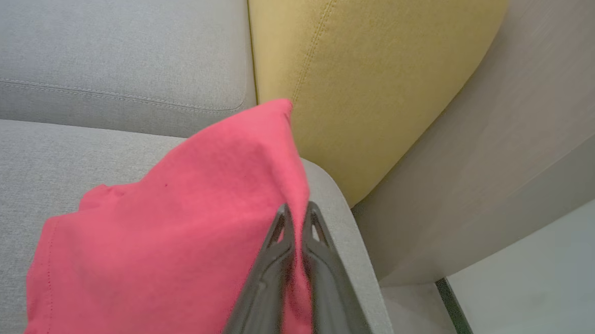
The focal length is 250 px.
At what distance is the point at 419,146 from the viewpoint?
20.42 inches

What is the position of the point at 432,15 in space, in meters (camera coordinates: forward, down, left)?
(0.341, -0.198, -0.177)

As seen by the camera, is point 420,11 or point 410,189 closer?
point 420,11

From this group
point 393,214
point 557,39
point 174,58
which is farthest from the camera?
point 393,214

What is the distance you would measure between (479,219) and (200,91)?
0.533 m

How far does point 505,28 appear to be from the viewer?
0.395 meters

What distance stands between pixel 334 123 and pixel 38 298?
0.401 meters

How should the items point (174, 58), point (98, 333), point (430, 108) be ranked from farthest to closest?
point (174, 58) → point (430, 108) → point (98, 333)

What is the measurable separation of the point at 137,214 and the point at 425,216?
1.638 ft

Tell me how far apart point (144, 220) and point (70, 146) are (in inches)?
8.79

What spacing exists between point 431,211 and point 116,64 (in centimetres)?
63.1

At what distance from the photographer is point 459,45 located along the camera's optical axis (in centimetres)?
37.5

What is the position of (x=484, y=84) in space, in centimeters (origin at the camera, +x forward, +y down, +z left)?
(41.5, -13.5, -30.5)

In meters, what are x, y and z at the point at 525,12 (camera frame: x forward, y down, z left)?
(0.372, -0.229, -0.337)

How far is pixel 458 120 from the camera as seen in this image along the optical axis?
45.1 cm

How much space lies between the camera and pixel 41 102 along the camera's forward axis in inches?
14.48

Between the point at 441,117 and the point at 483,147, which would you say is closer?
the point at 483,147

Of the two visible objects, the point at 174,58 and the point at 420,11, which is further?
the point at 174,58

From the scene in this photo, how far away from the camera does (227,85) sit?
51.7 cm

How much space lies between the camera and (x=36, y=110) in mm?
367

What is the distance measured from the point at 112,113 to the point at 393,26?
1.434 feet

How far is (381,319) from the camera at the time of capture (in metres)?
0.254

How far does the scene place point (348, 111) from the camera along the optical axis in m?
0.421
